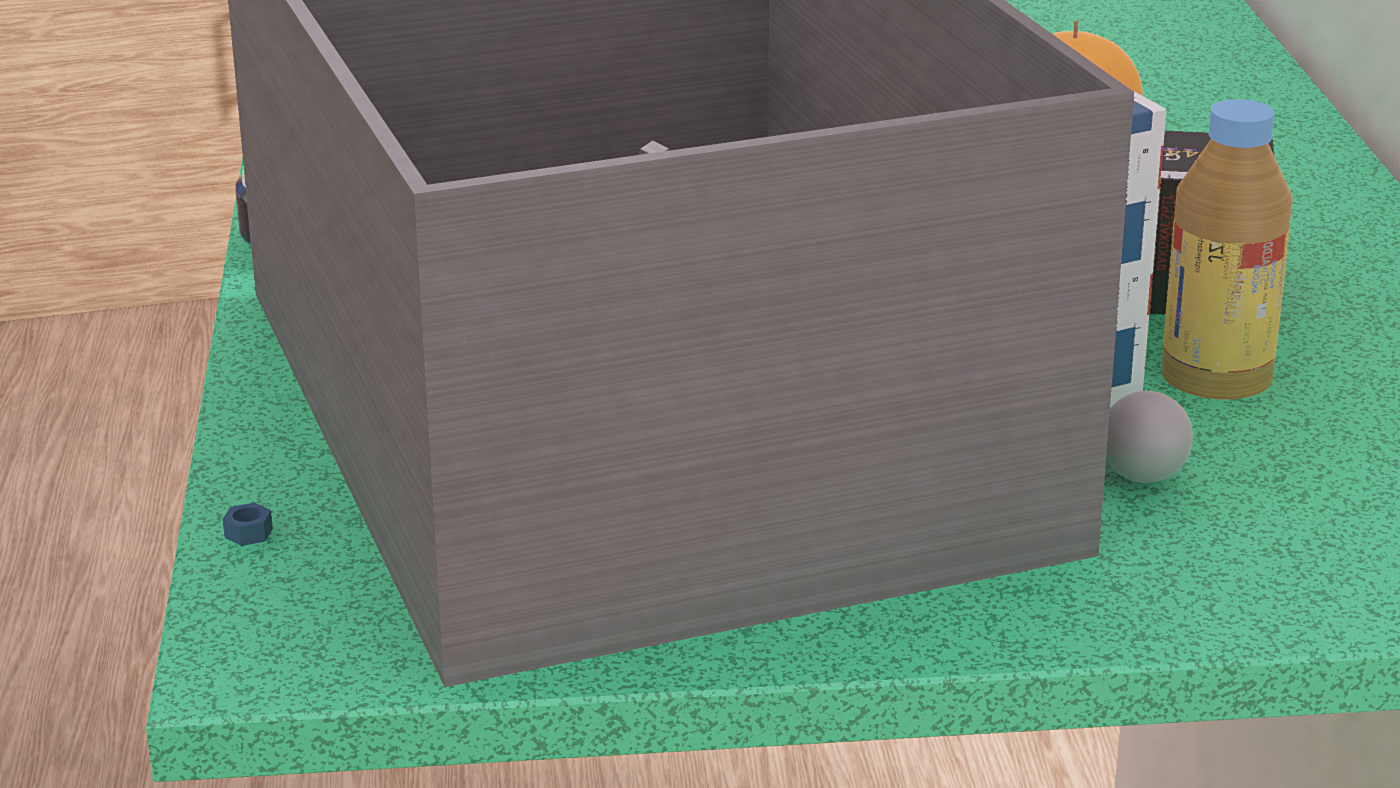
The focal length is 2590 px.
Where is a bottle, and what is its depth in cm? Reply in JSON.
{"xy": [1228, 259], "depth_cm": 125.0}
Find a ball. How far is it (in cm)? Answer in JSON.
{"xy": [1148, 437], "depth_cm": 118.5}
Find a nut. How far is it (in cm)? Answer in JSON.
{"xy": [247, 524], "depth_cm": 116.1}
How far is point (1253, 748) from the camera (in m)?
1.91
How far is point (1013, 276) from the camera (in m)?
1.07
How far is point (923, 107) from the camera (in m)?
1.24
